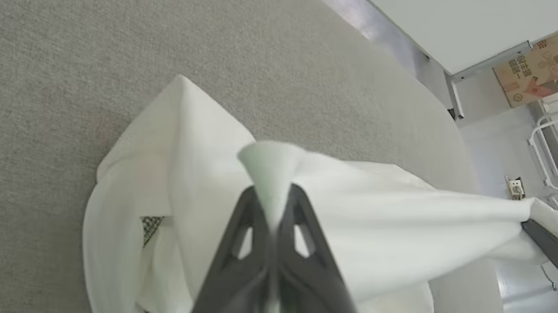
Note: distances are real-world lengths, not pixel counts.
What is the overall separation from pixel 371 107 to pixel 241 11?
19.4cm

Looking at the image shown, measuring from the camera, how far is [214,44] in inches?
12.90

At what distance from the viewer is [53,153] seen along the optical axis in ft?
0.690

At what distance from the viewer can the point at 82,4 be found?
253 mm

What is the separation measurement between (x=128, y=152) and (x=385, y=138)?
342 millimetres

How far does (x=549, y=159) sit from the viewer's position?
314.7cm

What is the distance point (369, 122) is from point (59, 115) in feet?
1.072

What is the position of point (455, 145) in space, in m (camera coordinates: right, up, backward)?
(0.259, 0.016, -0.703)

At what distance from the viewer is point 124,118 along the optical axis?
24.8 centimetres

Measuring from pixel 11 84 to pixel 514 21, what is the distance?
5.435 ft

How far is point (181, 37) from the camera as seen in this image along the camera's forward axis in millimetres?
304

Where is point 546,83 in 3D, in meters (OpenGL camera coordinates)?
(1.517, 0.416, -2.717)

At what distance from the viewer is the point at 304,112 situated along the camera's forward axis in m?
0.390

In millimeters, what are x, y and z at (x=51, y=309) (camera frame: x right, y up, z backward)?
(-96, -64, -187)

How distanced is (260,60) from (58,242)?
21.7 cm

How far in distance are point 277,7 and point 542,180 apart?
9.660 feet

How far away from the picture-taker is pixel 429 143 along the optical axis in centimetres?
60.9

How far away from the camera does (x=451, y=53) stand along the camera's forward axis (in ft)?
5.512
